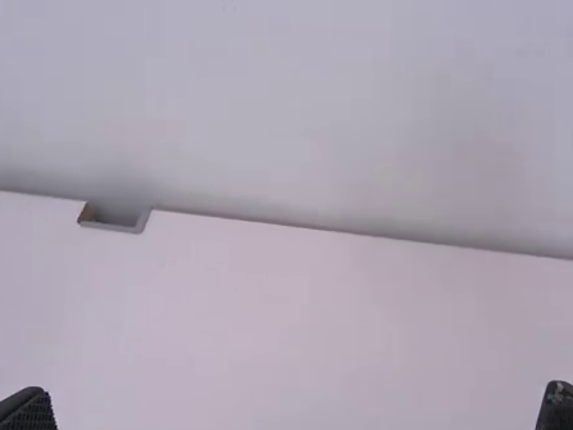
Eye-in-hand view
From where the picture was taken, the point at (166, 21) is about 36 cm away.
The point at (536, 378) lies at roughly 38 cm from the camera.
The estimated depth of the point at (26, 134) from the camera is 47 cm.
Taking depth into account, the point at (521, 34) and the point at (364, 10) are 10 cm apart.
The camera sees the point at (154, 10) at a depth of 36 cm.
